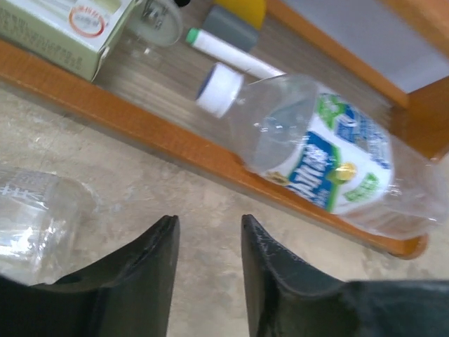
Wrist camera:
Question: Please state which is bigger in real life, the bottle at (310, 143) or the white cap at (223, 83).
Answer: The bottle.

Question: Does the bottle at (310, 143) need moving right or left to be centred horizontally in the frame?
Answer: Left.

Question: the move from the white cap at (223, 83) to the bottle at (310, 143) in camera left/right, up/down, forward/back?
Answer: Right 51 millimeters, down 36 millimeters, back 3 millimeters.

